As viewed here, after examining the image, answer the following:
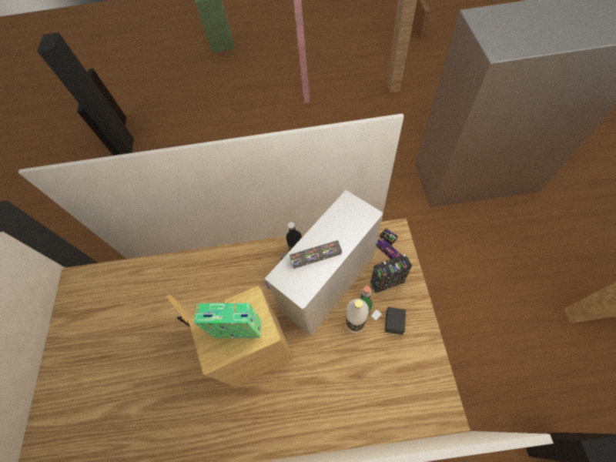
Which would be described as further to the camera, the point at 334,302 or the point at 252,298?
the point at 334,302

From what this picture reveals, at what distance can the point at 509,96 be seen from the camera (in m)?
1.928

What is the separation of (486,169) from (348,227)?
1.590m

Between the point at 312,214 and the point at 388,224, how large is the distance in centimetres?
65.3

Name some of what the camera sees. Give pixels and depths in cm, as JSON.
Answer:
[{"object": "box", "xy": [395, 320], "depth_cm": 158.0}]

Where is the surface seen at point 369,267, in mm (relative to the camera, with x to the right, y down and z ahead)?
(305, 182, 1783)

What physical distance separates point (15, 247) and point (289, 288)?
1308 millimetres

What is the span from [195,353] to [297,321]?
50.4 cm

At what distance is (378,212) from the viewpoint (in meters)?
1.430

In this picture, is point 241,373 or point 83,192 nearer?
point 241,373

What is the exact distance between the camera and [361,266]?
168.4 centimetres

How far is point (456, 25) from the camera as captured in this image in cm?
200.0

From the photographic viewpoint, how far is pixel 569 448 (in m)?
1.664

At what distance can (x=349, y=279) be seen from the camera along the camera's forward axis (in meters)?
1.614

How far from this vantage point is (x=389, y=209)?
2887 millimetres

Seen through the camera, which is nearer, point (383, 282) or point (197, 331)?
point (197, 331)

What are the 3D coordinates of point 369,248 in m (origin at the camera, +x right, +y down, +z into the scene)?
(0.278, 0.078, 1.602)

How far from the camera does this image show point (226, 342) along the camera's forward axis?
48.96 inches
